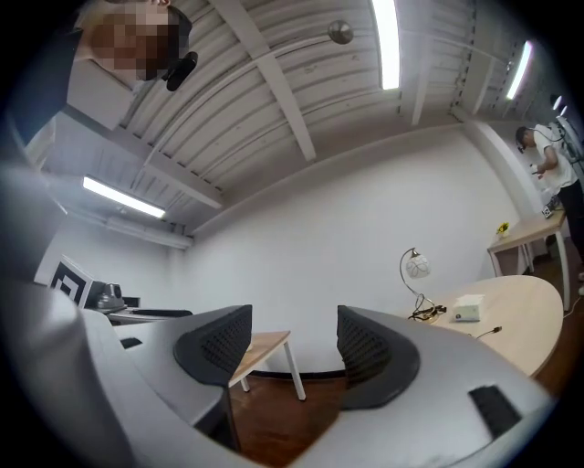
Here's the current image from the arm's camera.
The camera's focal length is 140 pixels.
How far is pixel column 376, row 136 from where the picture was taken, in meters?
around 1.56 m
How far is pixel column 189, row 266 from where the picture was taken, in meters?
around 2.39 m
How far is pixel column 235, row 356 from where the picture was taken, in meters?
around 0.07 m
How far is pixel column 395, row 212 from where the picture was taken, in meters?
around 1.32 m
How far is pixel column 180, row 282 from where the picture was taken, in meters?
around 2.41 m
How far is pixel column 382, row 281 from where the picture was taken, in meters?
around 1.20 m
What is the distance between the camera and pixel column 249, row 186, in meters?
around 2.07 m
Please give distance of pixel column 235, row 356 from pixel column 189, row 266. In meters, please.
around 3.15 m
